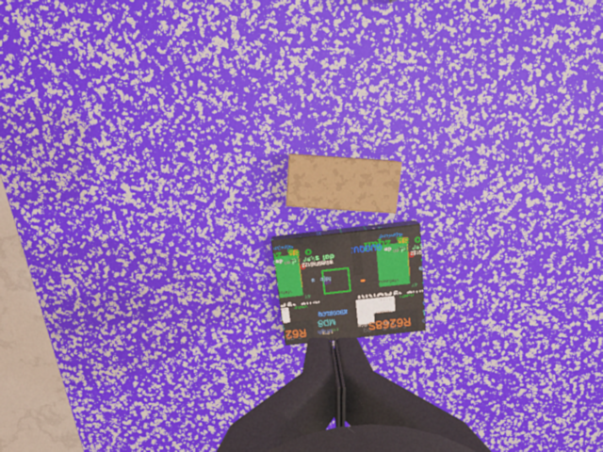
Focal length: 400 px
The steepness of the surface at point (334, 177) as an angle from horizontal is 0 degrees.
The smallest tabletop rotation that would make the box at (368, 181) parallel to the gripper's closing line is 5 degrees.
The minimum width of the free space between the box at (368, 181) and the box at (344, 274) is 0.9 cm.
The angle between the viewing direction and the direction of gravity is 12 degrees.
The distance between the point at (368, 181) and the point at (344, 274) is 5.7 cm.
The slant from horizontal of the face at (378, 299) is 0 degrees.
